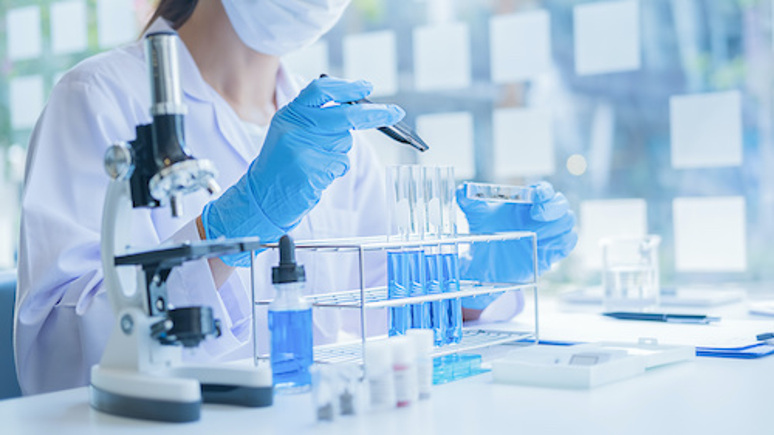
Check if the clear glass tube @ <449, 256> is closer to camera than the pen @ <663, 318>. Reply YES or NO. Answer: YES
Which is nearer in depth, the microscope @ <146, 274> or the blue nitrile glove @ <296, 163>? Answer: The microscope
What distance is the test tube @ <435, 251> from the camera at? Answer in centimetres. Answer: ~105.1 cm
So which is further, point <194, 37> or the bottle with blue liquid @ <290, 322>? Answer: Point <194, 37>
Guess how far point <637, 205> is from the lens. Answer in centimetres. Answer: ~157.4 cm
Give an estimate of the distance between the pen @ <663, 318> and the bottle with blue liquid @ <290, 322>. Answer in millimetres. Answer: ~456 mm
